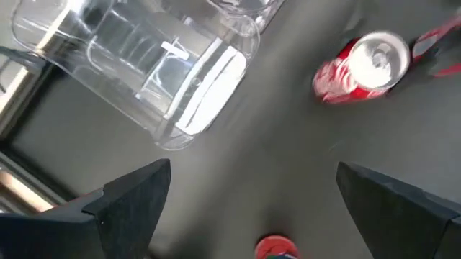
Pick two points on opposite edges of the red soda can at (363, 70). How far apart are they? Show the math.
Real size ≈ 6.2 cm
Opposite edges: (344, 48), (383, 94)
Apparent size = √((383 − 344)² + (94 − 48)²) = 60 px
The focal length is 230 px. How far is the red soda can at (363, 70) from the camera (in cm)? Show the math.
Depth = focal length × real size ÷ apparent size = 230 × 6.2 ÷ 60 = 23.8 cm
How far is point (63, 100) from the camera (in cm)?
37.4
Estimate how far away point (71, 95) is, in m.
0.373
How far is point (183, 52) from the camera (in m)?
0.359
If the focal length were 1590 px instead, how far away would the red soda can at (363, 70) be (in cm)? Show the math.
Depth = focal length × real size ÷ apparent size = 1590 × 6.2 ÷ 60 = 164.3 cm
